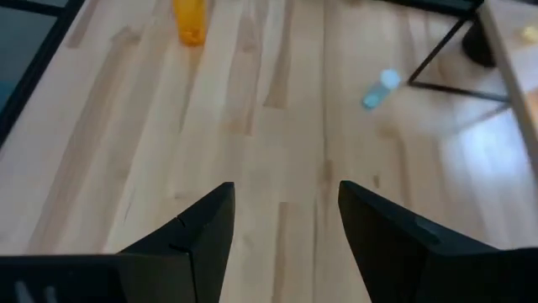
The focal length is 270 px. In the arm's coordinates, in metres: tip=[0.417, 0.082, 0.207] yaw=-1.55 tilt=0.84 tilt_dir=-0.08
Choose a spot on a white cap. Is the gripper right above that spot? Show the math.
White cap: pixel (389, 78)
Where the gripper would land: (254, 256)
Error right in the image ≈ 0.166 m
Error up in the image ≈ 0.213 m
Image right, in the arm's axes = (cos(yaw), sin(yaw)) = (cos(-1.55), sin(-1.55)) = (0.021, -1.000)
Image up, in the arm's axes = (-sin(yaw), cos(yaw)) = (1.000, 0.021)
Move = error right × image right + error up × image up = 0.166 × (0.021, -1.000) + 0.213 × (1.000, 0.021) = (0.216, -0.162) m
Goal = tip + move = (0.417, 0.082) + (0.216, -0.162) = (0.633, -0.080) m
Length of the move = √(0.216² + (-0.162)²) = 0.270 m
Lined up (within 0.02 m)? 0.270 ≥ 0.02, so no
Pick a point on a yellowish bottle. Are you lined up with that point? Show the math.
Yellowish bottle: pixel (197, 33)
Where the gripper would land: (254, 256)
Error right in the image ≈ -0.092 m
Error up in the image ≈ 0.296 m
Image right, in the arm's axes = (cos(yaw), sin(yaw)) = (cos(-1.55), sin(-1.55)) = (0.021, -1.000)
Image up, in the arm's axes = (-sin(yaw), cos(yaw)) = (1.000, 0.021)
Move = error right × image right + error up × image up = -0.092 × (0.021, -1.000) + 0.296 × (1.000, 0.021) = (0.294, 0.098) m
Goal = tip + move = (0.417, 0.082) + (0.294, 0.098) = (0.711, 0.180) m
Length of the move = √(0.294² + 0.098²) = 0.310 m
Lined up (within 0.02 m)? 0.310 ≥ 0.02, so no
